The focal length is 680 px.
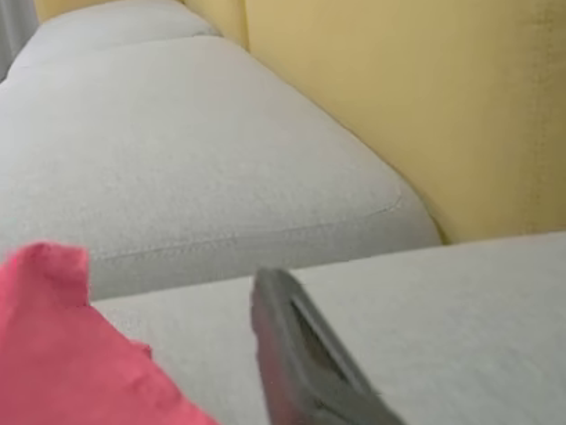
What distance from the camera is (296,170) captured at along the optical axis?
667 millimetres

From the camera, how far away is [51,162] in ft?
2.353

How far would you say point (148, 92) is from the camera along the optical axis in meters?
1.008

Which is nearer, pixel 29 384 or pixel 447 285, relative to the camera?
pixel 29 384

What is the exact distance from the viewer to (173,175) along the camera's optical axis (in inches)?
26.09

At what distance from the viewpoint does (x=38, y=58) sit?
5.304 ft

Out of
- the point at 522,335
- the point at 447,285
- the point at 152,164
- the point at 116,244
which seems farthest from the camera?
the point at 152,164

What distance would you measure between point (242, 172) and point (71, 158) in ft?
0.668

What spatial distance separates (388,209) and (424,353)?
300mm

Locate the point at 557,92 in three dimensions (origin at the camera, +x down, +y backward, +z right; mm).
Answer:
(-87, -566, 194)

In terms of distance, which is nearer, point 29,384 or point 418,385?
point 29,384

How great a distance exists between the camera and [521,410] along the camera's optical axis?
308 mm

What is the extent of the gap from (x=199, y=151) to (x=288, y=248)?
0.177 metres

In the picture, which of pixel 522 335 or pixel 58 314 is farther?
pixel 522 335

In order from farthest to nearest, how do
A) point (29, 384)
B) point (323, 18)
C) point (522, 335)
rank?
point (323, 18)
point (522, 335)
point (29, 384)

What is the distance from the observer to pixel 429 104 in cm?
68.2

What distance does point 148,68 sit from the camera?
119.6 centimetres

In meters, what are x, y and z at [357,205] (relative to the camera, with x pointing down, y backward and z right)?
(-0.005, -0.631, 0.062)

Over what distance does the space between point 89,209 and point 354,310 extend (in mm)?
315

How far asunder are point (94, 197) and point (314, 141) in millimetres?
243

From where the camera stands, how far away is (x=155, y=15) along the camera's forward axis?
2.011m

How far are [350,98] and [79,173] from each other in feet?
1.185

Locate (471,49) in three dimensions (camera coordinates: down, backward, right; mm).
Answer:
(-130, -606, 145)
